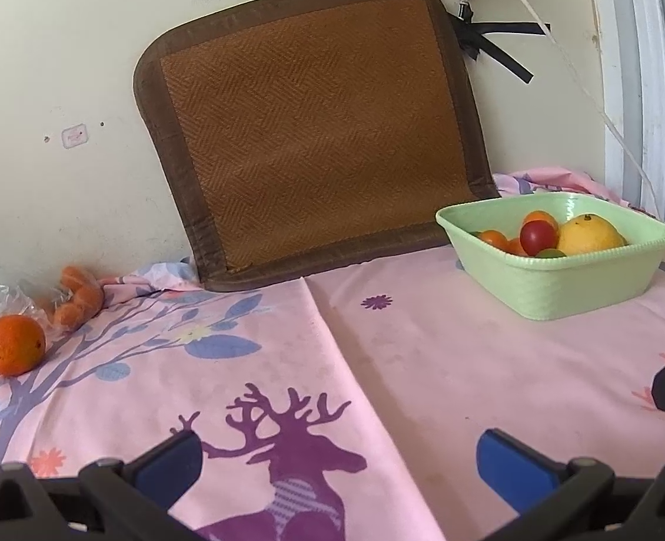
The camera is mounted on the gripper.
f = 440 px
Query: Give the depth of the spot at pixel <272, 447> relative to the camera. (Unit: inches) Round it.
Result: Around 9 inches.
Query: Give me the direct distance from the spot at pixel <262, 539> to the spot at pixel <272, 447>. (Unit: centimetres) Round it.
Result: They're about 6 centimetres apart.
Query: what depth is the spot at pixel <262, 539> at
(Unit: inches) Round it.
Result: The camera is 6 inches from the spot at pixel <262, 539>.
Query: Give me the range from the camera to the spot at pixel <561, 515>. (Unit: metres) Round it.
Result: Its depth is about 0.06 metres.
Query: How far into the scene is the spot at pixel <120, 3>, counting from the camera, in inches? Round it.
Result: Maybe 16 inches.
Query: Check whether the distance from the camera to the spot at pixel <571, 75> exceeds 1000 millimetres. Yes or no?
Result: No
